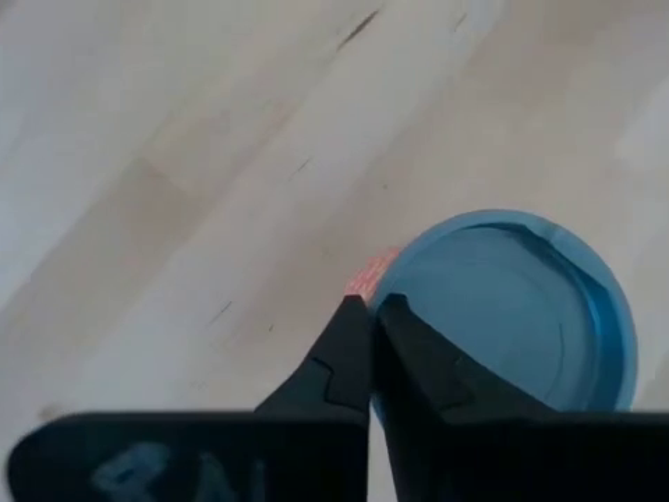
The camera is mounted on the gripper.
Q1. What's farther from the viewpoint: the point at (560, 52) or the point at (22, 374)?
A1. The point at (560, 52).

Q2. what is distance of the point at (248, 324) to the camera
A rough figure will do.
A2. ~218 mm.

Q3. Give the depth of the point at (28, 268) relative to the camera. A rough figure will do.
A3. ~207 mm.

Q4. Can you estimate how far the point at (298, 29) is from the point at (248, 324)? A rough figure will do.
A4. ~149 mm.

